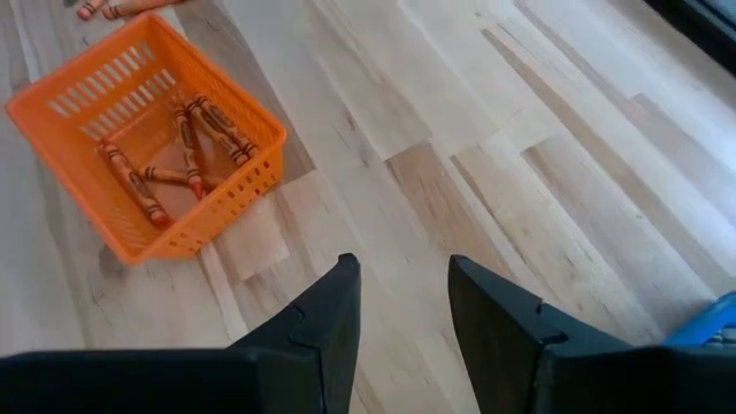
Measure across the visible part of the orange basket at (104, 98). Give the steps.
Actual span ≈ 15.0 cm
Opposite edges: (90, 49), (226, 225)
Span in pixels = √((226 − 90)² + (225 − 49)²) = 222 px
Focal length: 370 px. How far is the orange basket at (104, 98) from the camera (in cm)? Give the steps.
Depth = focal length × actual span / span in pixels = 370 × 15.0 / 222 = 25.0 cm
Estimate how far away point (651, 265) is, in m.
0.239
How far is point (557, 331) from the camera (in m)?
0.063
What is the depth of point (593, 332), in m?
0.063
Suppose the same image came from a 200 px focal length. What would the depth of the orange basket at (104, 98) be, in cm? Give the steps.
Depth = focal length × actual span / span in pixels = 200 × 15.0 / 222 = 13.5 cm
